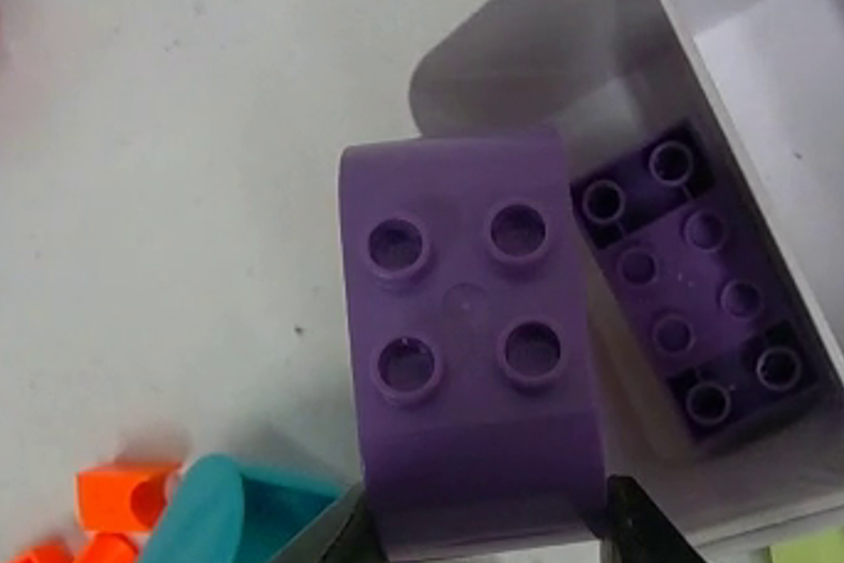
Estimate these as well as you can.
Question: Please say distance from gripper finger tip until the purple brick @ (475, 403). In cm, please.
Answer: Approx. 2.7 centimeters.

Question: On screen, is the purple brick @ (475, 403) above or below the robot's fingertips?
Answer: Above.

